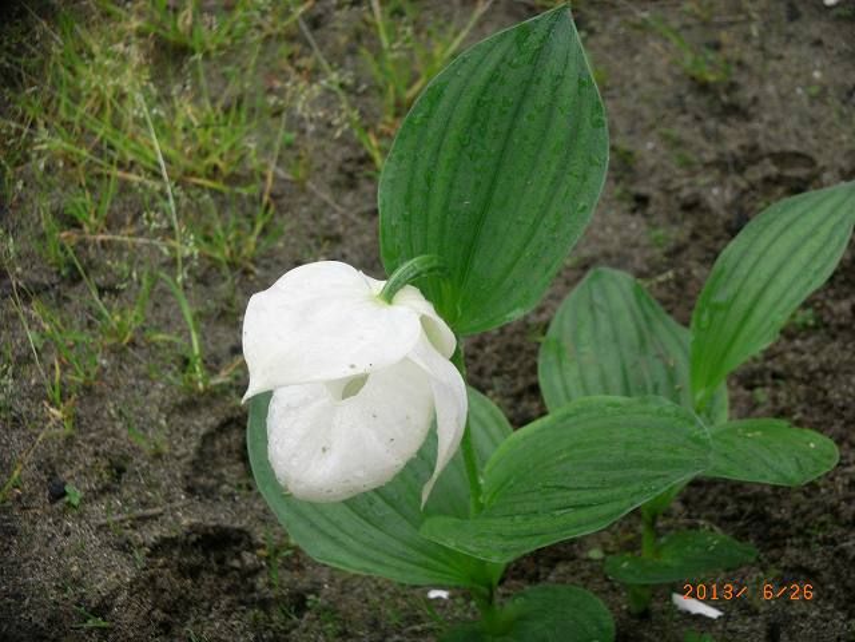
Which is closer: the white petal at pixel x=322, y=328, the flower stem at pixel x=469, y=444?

The nearer one is the white petal.

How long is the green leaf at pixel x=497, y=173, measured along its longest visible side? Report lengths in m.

Roughly 0.133 m.

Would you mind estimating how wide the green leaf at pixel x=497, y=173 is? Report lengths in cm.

About 8.4 cm.

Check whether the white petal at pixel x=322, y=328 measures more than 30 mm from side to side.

yes

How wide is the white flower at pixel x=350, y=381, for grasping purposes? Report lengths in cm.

Best guess: 9.4 cm.

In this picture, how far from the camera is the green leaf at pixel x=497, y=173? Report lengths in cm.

Somewhere near 64.4 cm.

